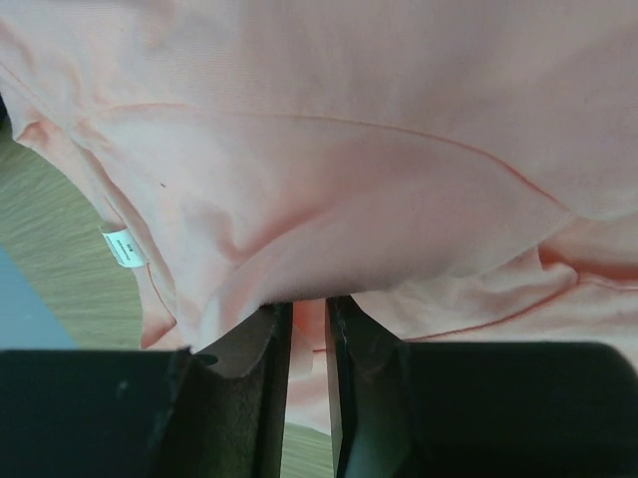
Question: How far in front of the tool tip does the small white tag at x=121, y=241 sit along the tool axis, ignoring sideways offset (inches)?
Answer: Looking down the gripper's axis, the fingertips are behind the small white tag at x=121, y=241 by 2.6 inches.

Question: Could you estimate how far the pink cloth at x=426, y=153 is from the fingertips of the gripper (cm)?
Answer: Measured from the fingertips, the pink cloth at x=426, y=153 is 6.6 centimeters away.

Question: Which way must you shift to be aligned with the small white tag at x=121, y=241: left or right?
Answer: To reach the small white tag at x=121, y=241, the hand has to go left.

